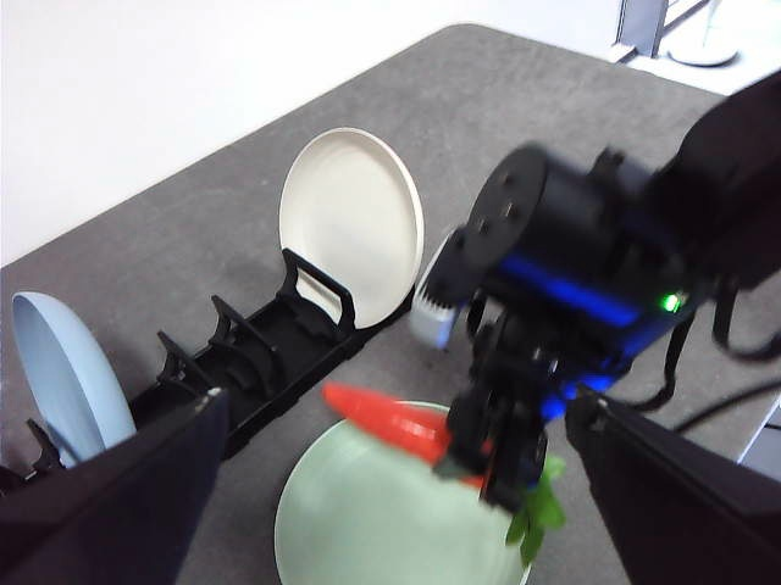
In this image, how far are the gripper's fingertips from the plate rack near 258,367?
Roughly 42.9 cm
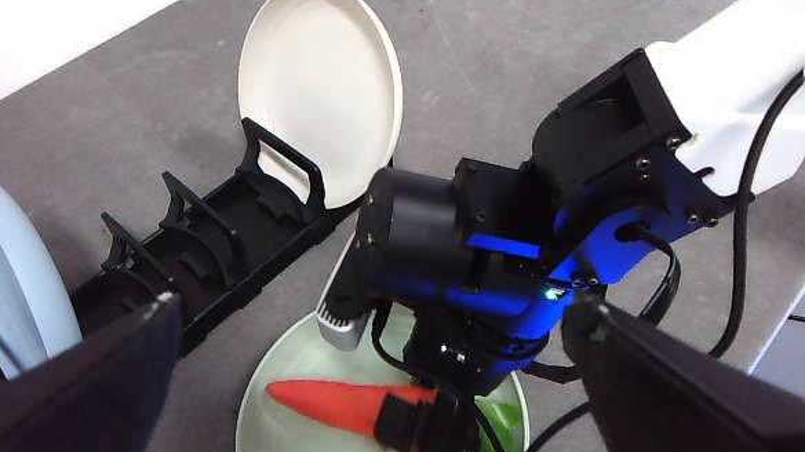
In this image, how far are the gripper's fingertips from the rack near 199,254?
Roughly 43.8 cm
